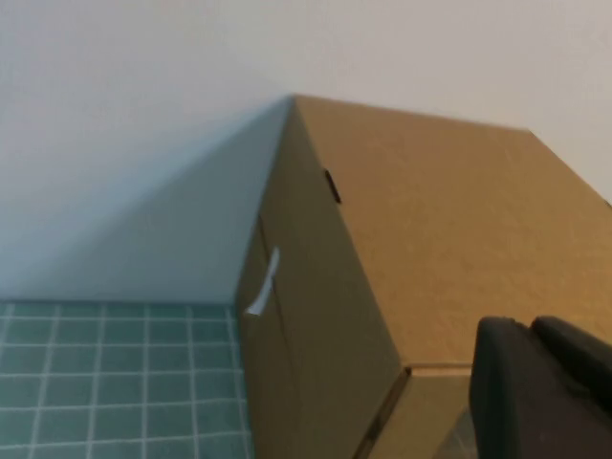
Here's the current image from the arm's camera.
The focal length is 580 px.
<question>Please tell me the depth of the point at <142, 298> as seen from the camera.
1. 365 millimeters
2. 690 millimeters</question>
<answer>2</answer>
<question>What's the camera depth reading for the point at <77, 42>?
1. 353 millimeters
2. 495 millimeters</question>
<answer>2</answer>
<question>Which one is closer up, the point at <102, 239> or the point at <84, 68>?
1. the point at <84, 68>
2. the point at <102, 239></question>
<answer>1</answer>
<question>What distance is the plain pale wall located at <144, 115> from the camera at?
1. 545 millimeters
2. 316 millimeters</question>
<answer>1</answer>
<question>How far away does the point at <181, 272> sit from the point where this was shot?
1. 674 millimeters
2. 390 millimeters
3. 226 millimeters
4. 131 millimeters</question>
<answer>1</answer>
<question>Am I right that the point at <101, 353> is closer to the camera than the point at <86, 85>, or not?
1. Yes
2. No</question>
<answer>2</answer>
